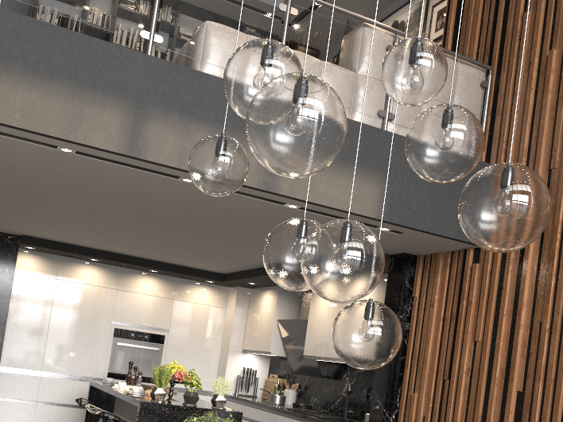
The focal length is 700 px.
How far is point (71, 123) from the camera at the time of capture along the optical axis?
12.9ft

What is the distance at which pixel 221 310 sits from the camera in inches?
360

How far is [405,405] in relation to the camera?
5.43 meters

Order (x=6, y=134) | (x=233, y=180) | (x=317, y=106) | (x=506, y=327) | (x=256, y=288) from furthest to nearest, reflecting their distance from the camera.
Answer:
1. (x=256, y=288)
2. (x=506, y=327)
3. (x=6, y=134)
4. (x=233, y=180)
5. (x=317, y=106)

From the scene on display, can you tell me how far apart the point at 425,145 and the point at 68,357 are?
704 cm

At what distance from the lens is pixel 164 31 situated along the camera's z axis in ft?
14.2

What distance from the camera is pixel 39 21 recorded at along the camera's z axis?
12.9 ft

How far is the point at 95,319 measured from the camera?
27.6 feet

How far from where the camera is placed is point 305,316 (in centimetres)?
787

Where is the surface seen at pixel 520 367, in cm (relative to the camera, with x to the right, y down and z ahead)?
(156, 101, 446)

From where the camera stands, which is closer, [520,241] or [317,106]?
[317,106]

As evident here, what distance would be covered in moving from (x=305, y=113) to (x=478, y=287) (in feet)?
12.4

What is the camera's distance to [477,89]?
5334 millimetres

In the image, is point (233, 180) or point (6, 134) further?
point (6, 134)

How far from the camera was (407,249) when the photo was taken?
5575 mm

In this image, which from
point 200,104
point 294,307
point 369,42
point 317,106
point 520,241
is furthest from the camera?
point 294,307

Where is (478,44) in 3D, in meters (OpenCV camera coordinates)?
(1.54, -1.27, 5.77)

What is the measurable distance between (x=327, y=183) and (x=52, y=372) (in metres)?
5.09

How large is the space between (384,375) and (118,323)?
13.6 ft

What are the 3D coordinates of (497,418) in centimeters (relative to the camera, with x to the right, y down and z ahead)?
(144, 137, 451)

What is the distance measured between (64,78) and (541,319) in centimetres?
320

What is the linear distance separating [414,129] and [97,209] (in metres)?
4.04

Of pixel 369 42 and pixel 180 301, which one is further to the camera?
pixel 180 301
